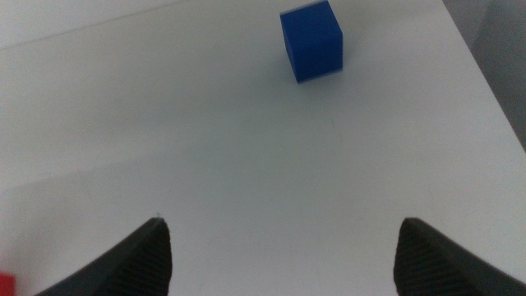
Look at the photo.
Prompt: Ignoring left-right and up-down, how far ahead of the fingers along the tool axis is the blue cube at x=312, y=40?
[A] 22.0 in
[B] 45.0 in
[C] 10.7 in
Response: C

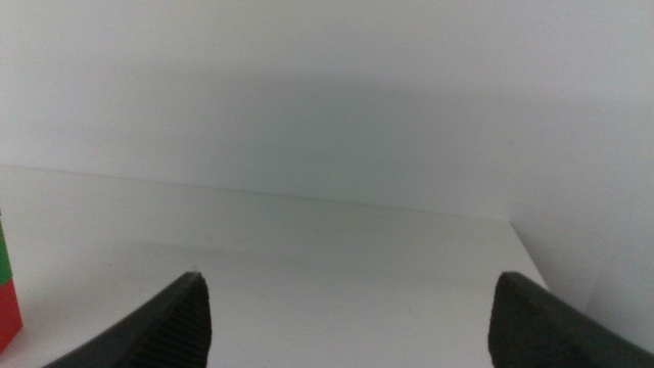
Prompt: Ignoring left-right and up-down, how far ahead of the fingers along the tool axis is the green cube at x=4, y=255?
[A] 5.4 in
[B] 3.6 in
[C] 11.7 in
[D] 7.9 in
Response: D

